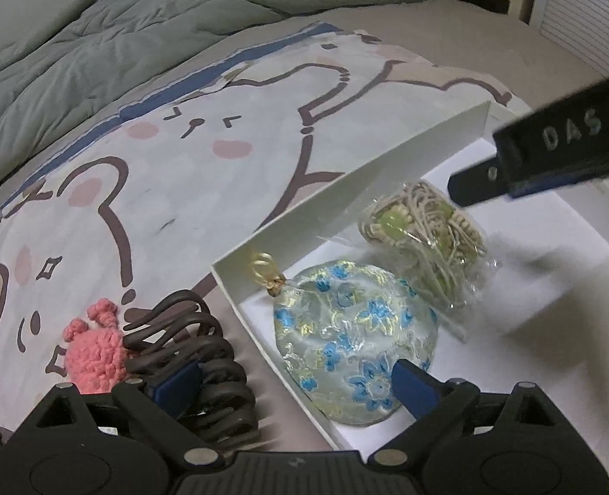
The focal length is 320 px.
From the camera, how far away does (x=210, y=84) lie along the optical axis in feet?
1.300

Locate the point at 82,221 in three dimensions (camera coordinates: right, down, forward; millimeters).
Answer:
(-221, -34, 266)

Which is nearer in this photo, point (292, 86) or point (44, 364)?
point (44, 364)

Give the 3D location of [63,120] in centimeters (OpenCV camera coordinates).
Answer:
(-40.9, -23.7, 40.8)

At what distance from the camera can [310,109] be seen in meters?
0.337

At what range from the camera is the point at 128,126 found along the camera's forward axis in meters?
0.345

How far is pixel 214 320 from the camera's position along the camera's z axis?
170mm

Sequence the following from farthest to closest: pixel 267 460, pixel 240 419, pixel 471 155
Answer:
pixel 471 155 → pixel 240 419 → pixel 267 460

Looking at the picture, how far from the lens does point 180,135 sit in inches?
12.96

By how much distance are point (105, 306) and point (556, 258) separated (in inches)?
14.24

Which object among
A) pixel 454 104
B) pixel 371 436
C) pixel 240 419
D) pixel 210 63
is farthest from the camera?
pixel 210 63

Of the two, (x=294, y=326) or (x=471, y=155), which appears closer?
(x=294, y=326)

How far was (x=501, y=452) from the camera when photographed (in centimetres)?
5.0

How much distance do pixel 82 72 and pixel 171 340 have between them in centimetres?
54.3

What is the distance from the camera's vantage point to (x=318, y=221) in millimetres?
213

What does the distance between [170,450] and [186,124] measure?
0.359 m

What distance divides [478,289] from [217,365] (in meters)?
0.179

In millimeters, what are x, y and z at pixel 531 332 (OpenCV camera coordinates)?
(163, 54, 181)

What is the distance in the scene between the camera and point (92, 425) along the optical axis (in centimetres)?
6.0

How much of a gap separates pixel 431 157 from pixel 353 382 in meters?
0.204

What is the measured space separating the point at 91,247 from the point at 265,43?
45.2 cm

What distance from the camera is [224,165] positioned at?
11.65 inches

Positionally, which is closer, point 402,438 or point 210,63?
point 402,438
